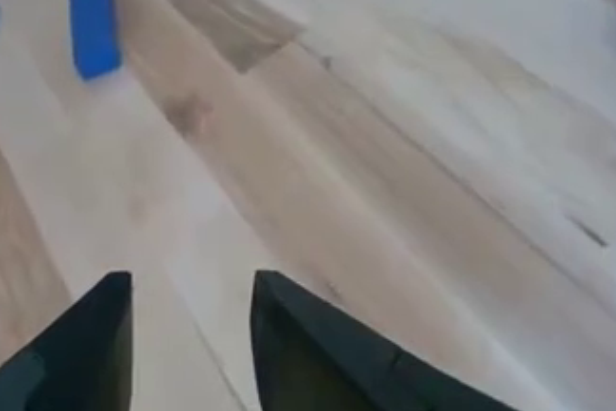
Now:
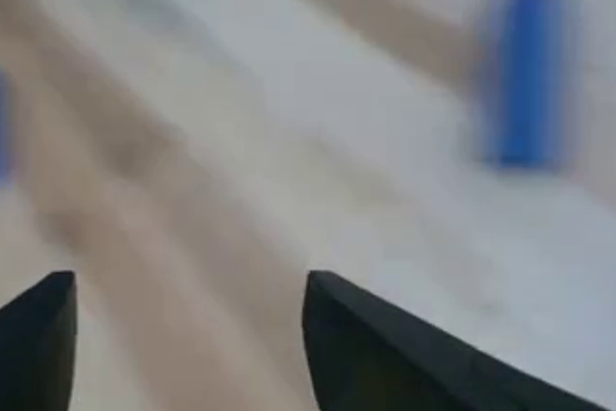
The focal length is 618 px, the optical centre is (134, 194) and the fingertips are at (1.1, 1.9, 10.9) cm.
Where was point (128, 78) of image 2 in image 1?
out of view
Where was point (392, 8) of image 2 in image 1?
out of view
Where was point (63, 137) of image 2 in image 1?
[180, 36]
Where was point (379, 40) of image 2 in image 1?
out of view
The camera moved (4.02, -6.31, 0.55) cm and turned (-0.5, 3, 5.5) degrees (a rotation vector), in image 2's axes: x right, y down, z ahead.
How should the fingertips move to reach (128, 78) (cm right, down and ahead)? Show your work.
In image 1: out of view, so can't triangulate
Estimated depth ≈ 35.1 cm
Right of the camera = (x − centre x) × depth / focal length = (128 − 134) × 35.1 / 618 = -0.3 cm
Down from the camera = (y − centre y) × depth / focal length = (78 − 194) × 35.1 / 618 = -6.6 cm
From the fingertips = (right, down, depth) − fingertips = (-0.3, -6.6, 35.1) − (1.1, 1.9, 10.9) = (-1.4, -8.5, 24.2) cm
Would the fingertips close on that exact spot? no
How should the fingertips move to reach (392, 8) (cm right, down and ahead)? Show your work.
In image 1: out of view, so can't triangulate
Estimated depth ≈ 29.8 cm
Right of the camera ≈ 12.6 cm
Down from the camera ≈ -9.0 cm
From the fingertips = (right, down, depth) − fingertips = (12.6, -9.0, 29.8) − (1.1, 1.9, 10.9) = (11.5, -10.9, 18.9) cm
Would the fingertips close on that exact spot? no
